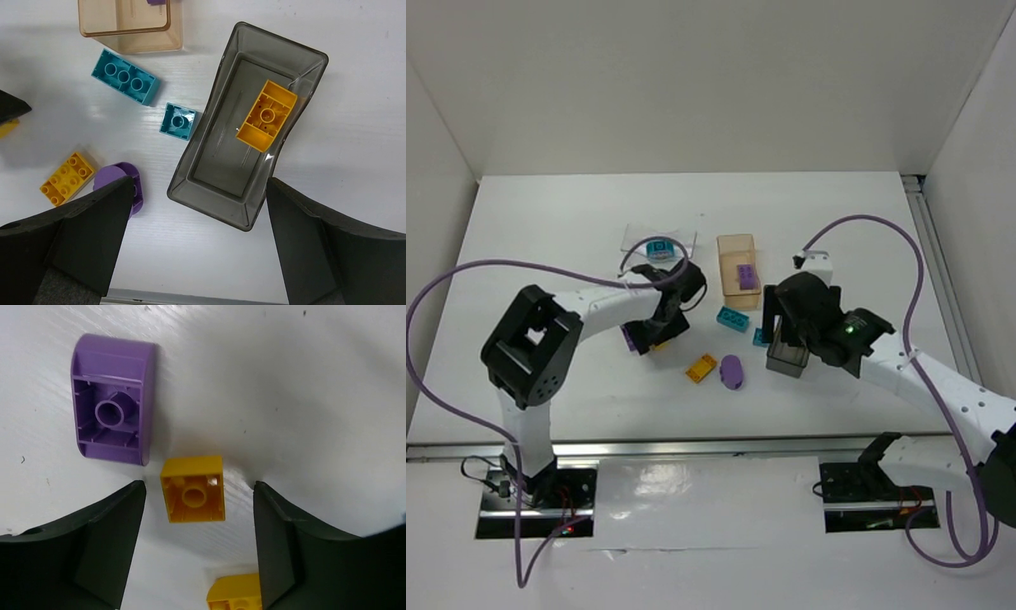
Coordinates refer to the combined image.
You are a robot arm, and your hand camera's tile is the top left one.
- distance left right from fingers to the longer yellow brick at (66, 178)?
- 15.2 cm to the left
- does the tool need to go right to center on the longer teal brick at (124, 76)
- no
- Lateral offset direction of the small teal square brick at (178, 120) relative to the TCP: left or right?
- left
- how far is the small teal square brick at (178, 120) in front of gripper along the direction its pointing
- 10.8 cm
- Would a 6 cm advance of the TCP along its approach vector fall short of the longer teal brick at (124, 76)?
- yes
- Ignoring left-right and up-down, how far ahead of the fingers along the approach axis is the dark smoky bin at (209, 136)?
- 10.5 cm
